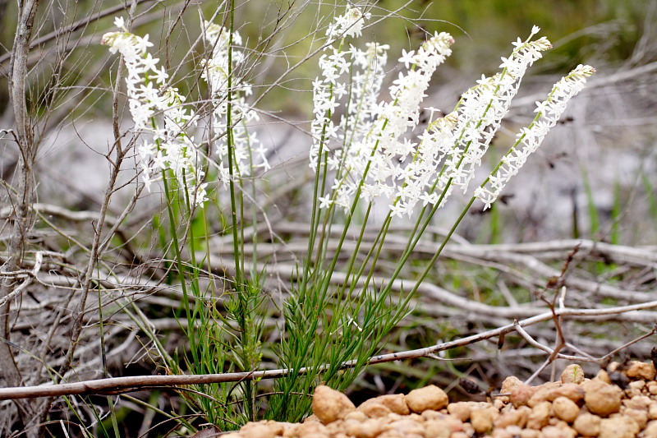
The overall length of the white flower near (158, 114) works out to 0.163 m.
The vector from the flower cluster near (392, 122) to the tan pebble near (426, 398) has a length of 0.223 m.
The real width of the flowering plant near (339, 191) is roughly 0.421 m.
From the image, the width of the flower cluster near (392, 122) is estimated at 0.220 m.
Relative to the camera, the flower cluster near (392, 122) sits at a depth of 0.684 m.
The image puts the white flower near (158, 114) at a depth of 0.683 m.
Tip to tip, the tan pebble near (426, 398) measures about 0.033 m.
